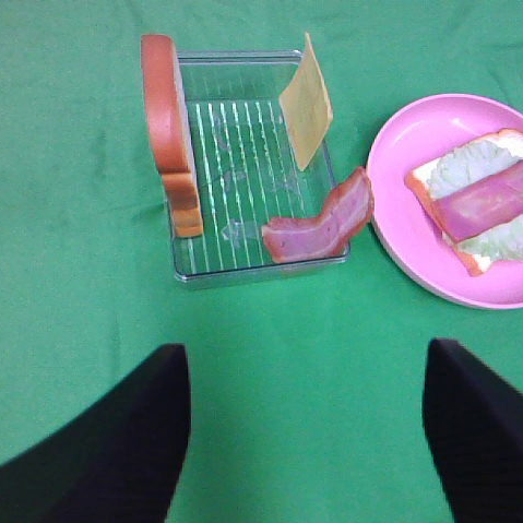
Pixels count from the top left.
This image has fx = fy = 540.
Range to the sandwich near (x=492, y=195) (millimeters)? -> Approximately 481 mm.
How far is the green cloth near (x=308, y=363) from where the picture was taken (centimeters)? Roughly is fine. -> Roughly 42 cm.
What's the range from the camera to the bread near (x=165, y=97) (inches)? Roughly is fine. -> Maybe 13 in.
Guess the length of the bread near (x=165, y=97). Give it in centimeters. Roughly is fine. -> About 15 cm.
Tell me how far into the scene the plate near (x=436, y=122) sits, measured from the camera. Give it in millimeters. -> Approximately 521 mm.
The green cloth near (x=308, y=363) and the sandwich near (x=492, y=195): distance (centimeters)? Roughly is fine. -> It comes to 22 cm.
